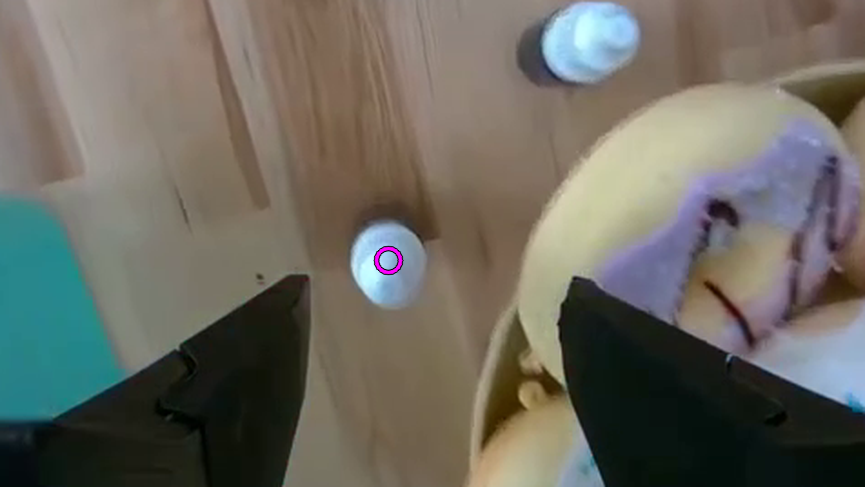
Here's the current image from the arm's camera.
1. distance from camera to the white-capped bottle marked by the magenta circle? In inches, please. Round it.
5 inches
